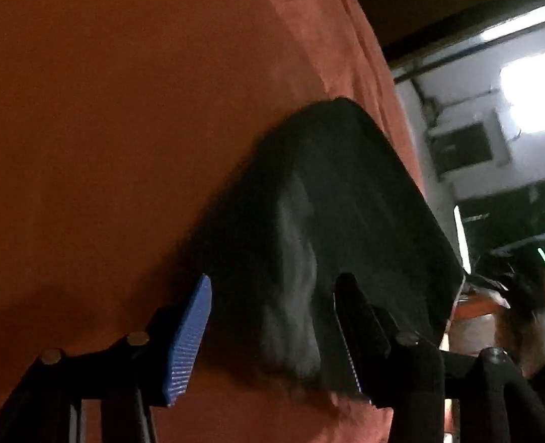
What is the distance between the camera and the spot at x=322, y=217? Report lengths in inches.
10.6 inches
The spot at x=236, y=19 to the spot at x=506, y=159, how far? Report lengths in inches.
99.6 inches
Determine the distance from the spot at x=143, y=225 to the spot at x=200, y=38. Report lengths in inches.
6.3 inches
